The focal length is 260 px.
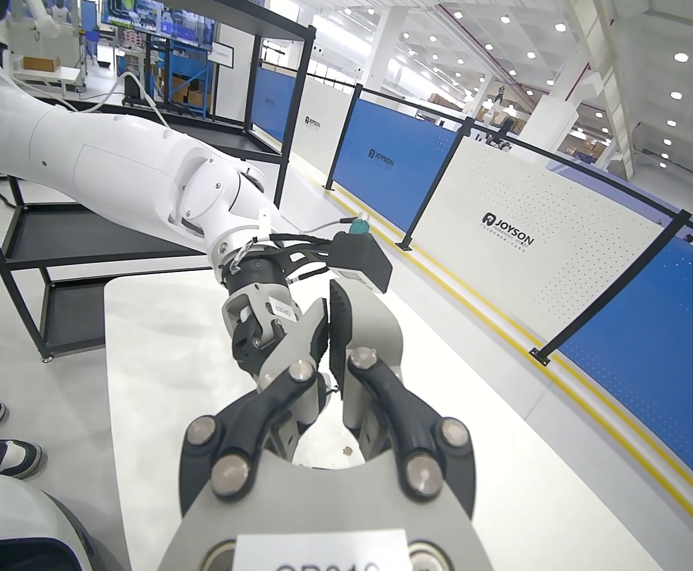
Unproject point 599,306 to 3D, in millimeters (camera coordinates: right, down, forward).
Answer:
(1322, 170, 1288)

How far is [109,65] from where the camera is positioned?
265.6 cm

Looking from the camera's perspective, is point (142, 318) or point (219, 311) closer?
point (142, 318)

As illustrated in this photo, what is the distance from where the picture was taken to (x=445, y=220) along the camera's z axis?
5.543 feet

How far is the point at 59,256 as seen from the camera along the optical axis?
2.036 ft

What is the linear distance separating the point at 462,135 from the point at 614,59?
415.1cm

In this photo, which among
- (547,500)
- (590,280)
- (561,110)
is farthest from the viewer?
(561,110)

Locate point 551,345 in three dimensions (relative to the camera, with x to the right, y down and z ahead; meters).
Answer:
(1.186, 0.410, 1.449)

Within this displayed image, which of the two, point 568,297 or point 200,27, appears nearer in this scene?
point 568,297

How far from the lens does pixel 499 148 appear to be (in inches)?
59.20

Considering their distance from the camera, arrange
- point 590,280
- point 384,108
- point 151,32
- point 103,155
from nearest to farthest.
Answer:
1. point 103,155
2. point 590,280
3. point 384,108
4. point 151,32

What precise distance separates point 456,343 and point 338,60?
4.49 meters

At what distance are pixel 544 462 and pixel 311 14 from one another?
509.7 centimetres

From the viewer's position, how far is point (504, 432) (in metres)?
0.44

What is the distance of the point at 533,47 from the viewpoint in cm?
383.0

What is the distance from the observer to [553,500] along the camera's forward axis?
1.198 feet

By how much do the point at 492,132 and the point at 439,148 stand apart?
30.5cm

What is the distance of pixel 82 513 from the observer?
518 mm

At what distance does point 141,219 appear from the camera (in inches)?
10.58

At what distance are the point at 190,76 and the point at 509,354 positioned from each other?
12.652 ft

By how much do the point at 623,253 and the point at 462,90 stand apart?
17.048ft

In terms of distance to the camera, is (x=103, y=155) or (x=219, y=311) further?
(x=219, y=311)

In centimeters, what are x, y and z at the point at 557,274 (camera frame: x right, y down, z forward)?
(115.5, 0.5, 137.2)
